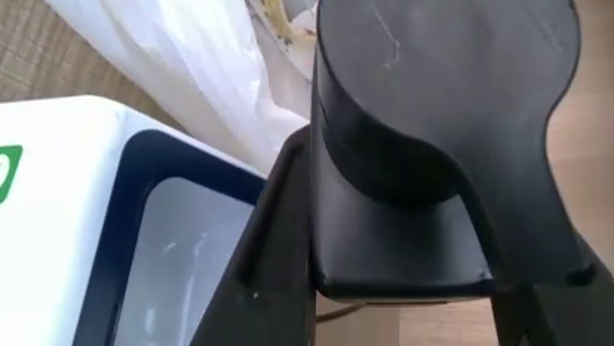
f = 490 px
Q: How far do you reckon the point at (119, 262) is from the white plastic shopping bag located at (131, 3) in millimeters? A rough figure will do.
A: approx. 94 millimetres
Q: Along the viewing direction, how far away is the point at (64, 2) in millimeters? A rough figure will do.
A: approx. 189 millimetres
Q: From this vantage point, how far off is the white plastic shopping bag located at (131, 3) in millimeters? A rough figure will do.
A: approx. 180 millimetres
